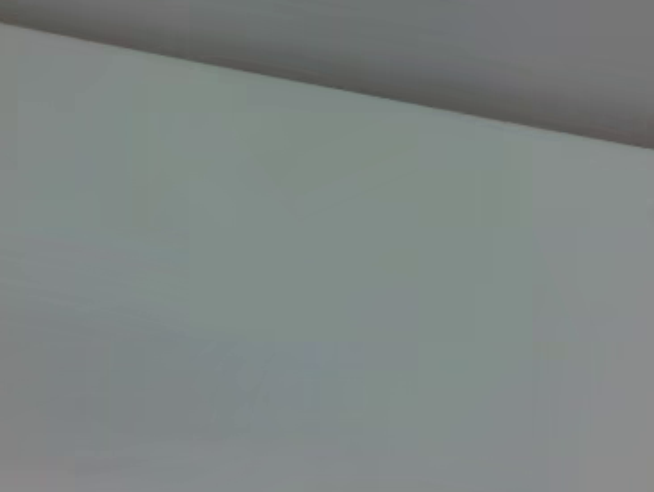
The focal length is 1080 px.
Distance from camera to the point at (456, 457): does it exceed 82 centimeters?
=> No
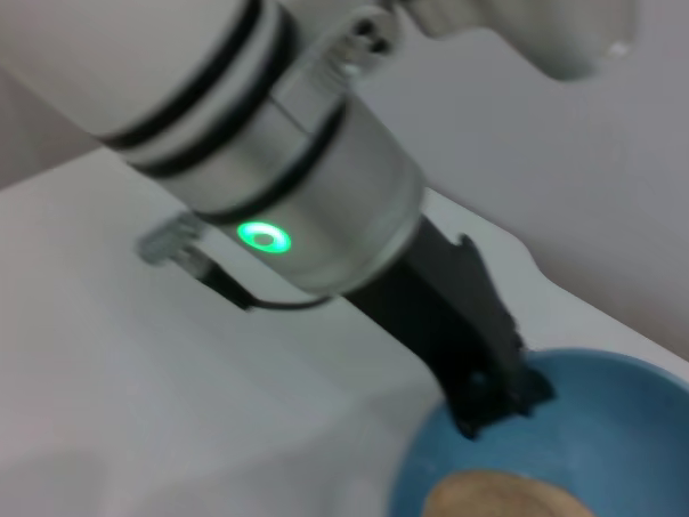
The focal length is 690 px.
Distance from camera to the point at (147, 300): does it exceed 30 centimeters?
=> Yes
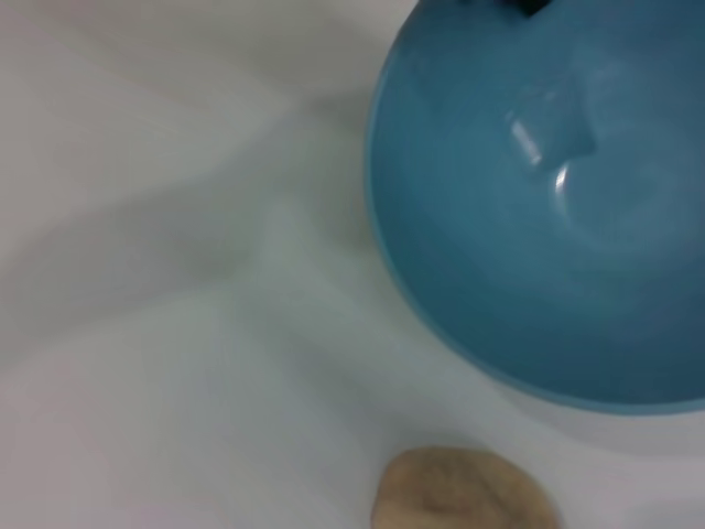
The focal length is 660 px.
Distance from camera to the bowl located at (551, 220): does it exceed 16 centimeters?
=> Yes
